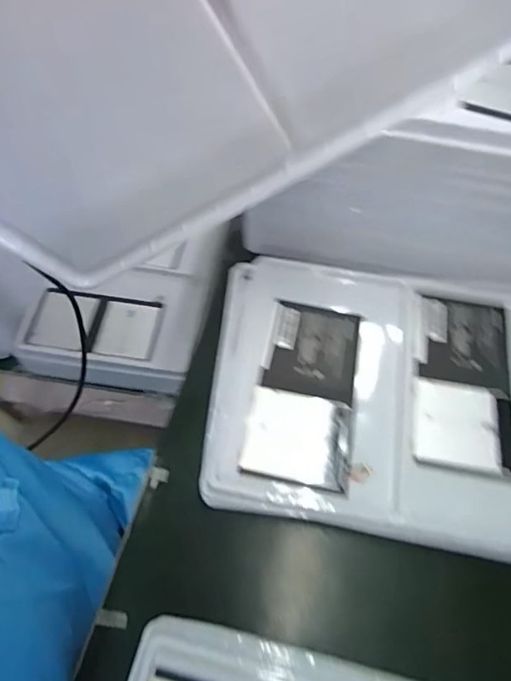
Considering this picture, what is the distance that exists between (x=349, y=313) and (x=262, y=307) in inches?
3.49

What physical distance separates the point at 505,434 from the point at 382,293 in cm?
17.1

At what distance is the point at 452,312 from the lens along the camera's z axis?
18.31 inches

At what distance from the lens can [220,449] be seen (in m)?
0.416

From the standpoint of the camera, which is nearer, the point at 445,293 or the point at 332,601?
the point at 332,601

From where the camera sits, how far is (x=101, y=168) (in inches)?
9.60

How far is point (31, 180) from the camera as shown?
0.237 m

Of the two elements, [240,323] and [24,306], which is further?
[24,306]

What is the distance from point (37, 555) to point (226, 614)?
17.1 centimetres

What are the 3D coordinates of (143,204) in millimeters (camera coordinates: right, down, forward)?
(-64, -79, 262)

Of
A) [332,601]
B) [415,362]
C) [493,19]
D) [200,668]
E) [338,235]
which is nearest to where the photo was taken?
[493,19]

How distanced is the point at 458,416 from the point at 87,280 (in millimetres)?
333

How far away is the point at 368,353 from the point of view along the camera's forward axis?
45.3 cm

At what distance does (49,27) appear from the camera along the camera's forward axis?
0.644 ft

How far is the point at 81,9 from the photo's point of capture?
19.3cm

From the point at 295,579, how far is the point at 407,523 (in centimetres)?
10.8

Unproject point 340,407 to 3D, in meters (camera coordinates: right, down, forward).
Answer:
(0.078, 0.060, 0.431)

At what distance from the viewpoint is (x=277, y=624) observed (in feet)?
1.279

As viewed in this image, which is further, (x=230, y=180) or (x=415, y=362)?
(x=415, y=362)

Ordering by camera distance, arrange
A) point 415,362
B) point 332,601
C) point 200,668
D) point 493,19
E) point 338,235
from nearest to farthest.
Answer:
point 493,19
point 200,668
point 332,601
point 415,362
point 338,235

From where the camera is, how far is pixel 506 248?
455 millimetres

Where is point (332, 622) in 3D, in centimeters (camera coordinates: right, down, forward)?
(6.2, 22.2, 39.3)

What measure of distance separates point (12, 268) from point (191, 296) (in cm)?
24.9
